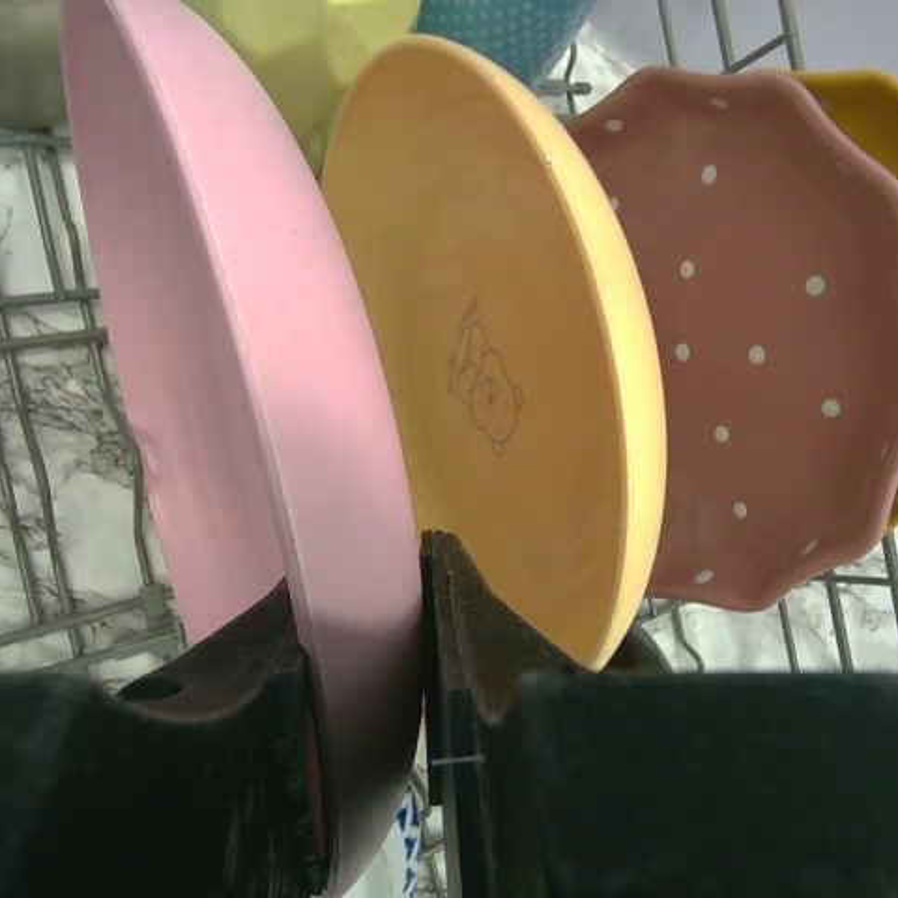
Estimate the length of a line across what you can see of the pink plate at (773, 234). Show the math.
Physical size ~ 16.1 cm
Opposite edges: (728, 76), (812, 576)
Apparent size = sqrt((812 - 728)**2 + (576 - 76)**2) = 507 px
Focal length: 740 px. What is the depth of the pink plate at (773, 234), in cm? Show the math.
Depth = focal length * physical size / apparent size = 740 * 16.1 / 507 = 23.5 cm
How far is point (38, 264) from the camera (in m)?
0.27
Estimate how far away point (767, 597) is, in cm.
25.3
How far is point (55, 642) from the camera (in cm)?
26.3
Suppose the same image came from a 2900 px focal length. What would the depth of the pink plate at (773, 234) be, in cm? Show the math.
Depth = focal length * physical size / apparent size = 2900 * 16.1 / 507 = 92.1 cm
